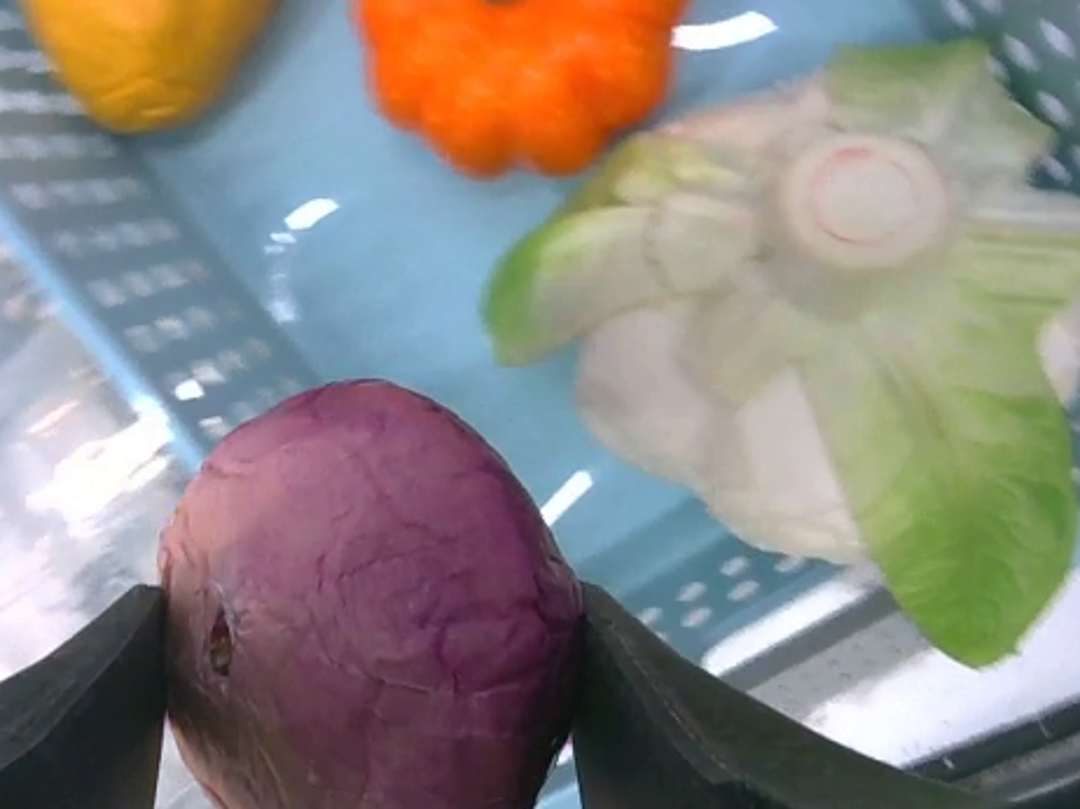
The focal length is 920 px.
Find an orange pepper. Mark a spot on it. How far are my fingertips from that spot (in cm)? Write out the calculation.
Where the fingertips would meet: pixel (377, 605), depth ≈ 14.9 cm
Orange pepper: pixel (515, 33), depth ≈ 20.7 cm
Ahead = object depth − fingertip depth = 20.7 − 14.9 = 5.8 cm
Right of the fingertips ≈ 2.9 cm
Down from the fingertips ≈ -12.2 cm
Total distance = √(ahead² + right² + down²) = √(5.8² + 2.9² + (-12.2)²) = 13.8 cm
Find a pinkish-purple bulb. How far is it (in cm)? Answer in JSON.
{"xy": [375, 595], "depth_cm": 11.3}
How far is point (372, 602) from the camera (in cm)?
11.3
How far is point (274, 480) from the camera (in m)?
0.12
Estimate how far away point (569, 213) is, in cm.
22.3
